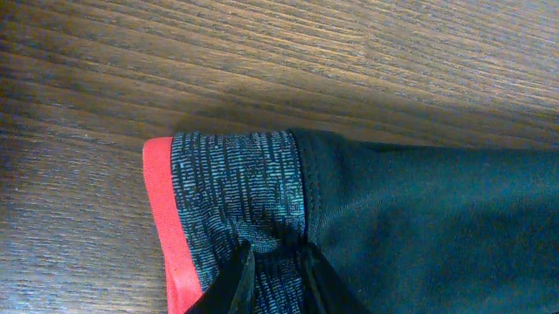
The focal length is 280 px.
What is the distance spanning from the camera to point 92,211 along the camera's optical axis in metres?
0.097

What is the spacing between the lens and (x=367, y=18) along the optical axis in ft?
0.391

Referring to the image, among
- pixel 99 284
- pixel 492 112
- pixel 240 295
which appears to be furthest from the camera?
pixel 492 112

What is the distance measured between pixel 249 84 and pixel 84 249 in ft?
0.270

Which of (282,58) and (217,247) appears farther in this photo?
(282,58)

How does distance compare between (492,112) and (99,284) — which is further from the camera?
(492,112)

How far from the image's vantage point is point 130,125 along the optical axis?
99 mm

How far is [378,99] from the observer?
0.120m

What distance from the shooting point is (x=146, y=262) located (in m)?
0.100

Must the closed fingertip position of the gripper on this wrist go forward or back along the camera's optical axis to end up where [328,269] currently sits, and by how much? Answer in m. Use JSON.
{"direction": "back", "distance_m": 0.022}

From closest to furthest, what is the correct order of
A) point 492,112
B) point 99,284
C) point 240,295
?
point 240,295, point 99,284, point 492,112

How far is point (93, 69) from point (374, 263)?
126mm

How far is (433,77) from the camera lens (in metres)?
0.126

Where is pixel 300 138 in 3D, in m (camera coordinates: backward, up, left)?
(-0.089, 0.006, -0.007)

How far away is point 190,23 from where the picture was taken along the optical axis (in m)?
0.104

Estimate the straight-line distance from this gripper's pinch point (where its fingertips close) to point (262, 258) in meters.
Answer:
0.008

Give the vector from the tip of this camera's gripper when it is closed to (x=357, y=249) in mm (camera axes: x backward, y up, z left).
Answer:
(-14, -2, -31)

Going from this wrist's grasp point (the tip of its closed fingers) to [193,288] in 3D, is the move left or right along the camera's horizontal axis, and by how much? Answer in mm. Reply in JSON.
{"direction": "left", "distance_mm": 25}

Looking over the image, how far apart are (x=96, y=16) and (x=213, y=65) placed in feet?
0.140

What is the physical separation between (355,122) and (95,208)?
102 mm

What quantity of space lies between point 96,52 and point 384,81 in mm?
111

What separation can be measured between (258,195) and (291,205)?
0.011 meters

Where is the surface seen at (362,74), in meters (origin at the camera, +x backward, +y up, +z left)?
(-0.118, 0.035, -0.034)

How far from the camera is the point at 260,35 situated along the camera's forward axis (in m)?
0.110

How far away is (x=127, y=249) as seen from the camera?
99 millimetres

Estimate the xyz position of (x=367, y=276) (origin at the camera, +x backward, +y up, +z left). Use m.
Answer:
(-0.112, -0.047, -0.035)
